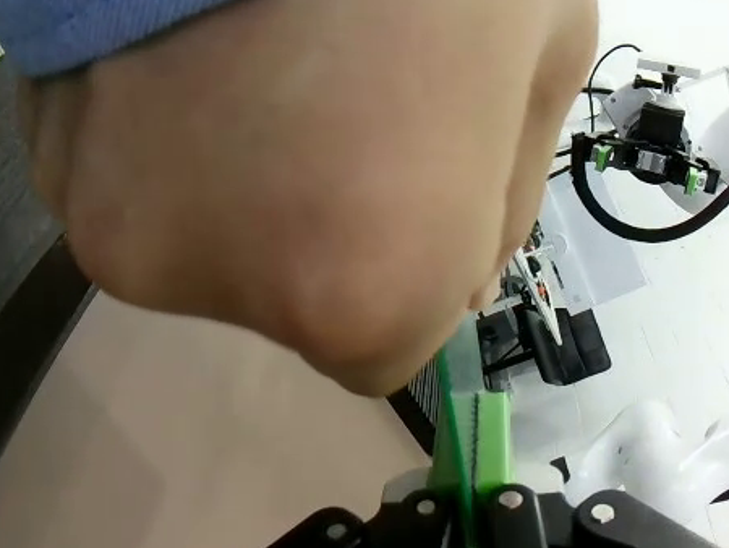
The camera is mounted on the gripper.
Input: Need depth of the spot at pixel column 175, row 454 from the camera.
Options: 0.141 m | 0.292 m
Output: 0.292 m
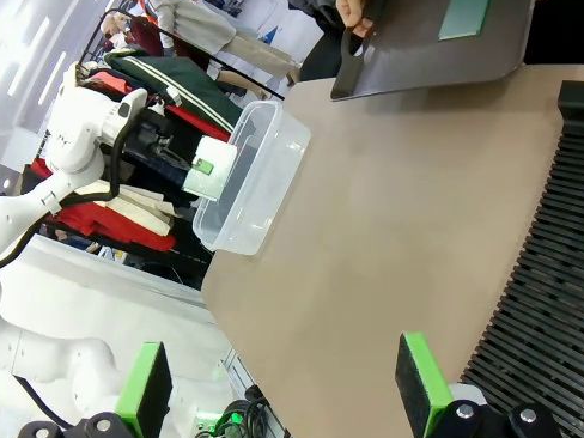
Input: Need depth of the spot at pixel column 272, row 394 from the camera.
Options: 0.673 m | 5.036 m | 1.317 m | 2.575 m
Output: 0.673 m
